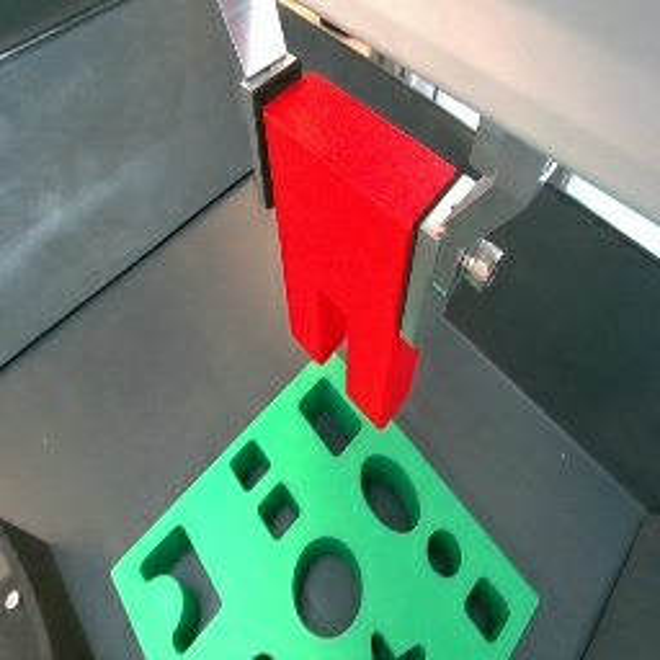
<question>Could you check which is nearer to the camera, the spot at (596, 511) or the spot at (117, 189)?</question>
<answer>The spot at (596, 511)</answer>
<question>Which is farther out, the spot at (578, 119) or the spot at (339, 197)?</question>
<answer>The spot at (339, 197)</answer>
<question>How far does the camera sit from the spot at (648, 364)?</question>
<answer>31.5 cm</answer>
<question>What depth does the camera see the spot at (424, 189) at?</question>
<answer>11.5 cm</answer>
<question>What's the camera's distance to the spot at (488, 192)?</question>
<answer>9.7 cm</answer>
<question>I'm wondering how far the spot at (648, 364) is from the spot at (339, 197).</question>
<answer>31.9 cm</answer>
